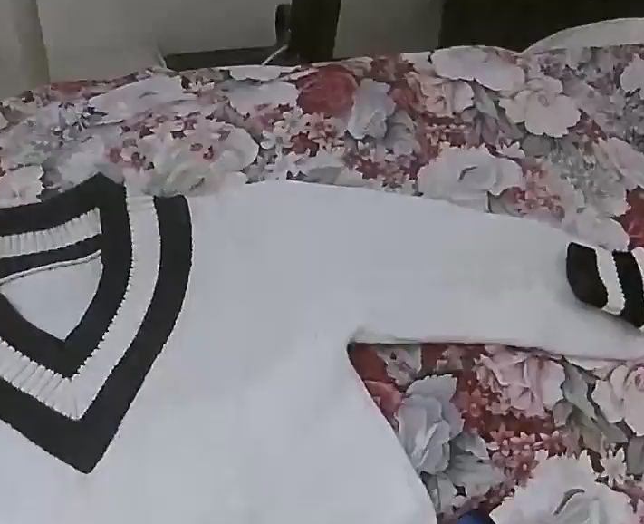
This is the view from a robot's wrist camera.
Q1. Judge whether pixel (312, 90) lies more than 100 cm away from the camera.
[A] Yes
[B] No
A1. B

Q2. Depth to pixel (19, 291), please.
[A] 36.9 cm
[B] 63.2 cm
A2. A

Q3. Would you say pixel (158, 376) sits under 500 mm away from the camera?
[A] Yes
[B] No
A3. A

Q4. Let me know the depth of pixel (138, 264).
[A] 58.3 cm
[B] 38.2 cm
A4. B

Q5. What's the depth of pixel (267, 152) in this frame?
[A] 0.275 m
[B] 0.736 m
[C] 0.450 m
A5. C

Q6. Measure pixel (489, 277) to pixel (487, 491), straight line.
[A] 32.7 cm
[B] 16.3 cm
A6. B

